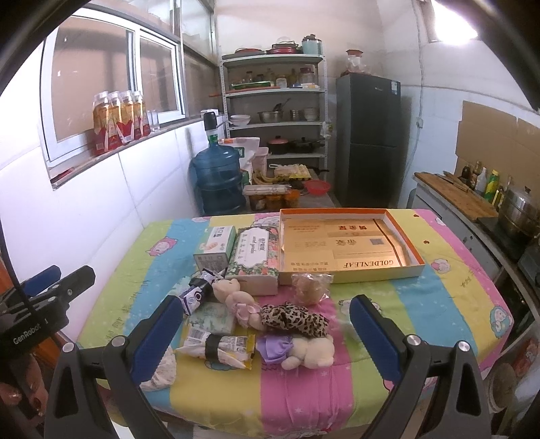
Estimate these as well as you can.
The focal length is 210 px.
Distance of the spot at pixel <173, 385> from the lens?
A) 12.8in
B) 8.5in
B
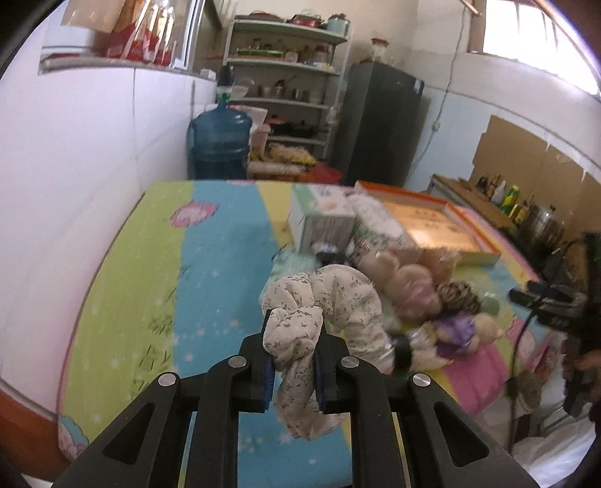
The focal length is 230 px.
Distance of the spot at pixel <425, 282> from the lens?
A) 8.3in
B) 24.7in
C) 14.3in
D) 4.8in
A
